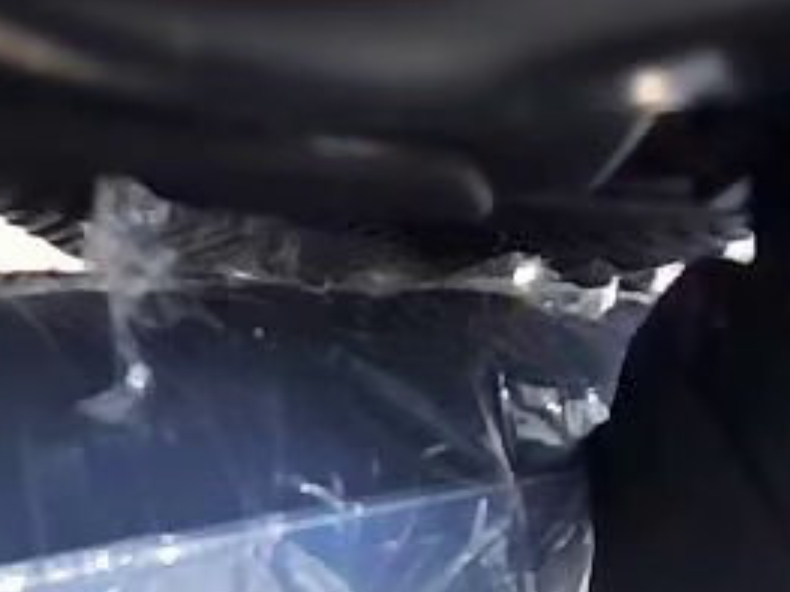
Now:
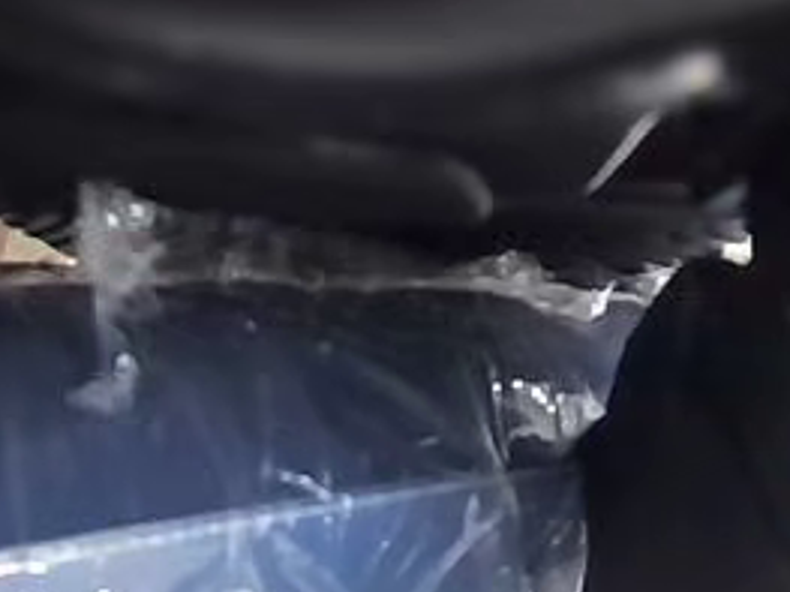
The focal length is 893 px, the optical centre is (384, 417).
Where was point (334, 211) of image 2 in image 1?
on the gripper
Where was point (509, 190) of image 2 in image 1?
on the gripper
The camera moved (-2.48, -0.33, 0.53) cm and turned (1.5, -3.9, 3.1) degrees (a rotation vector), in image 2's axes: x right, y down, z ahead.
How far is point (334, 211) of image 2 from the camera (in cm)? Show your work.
Match in image 1: it moves with the camera, so can't triangulate
Depth ≈ 7.2 cm
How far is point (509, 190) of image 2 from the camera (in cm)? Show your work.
Match in image 1: it moves with the camera, so can't triangulate
Depth ≈ 6.3 cm
